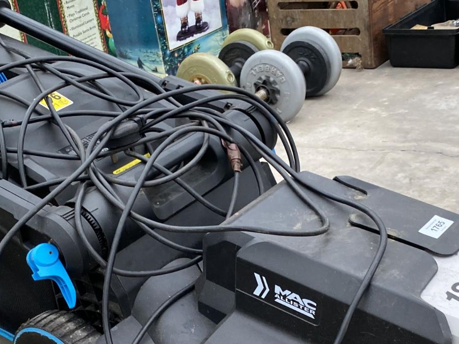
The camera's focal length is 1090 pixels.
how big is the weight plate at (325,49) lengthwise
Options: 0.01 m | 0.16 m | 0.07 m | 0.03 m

0.16 m

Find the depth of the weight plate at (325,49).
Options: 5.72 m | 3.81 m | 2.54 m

2.54 m

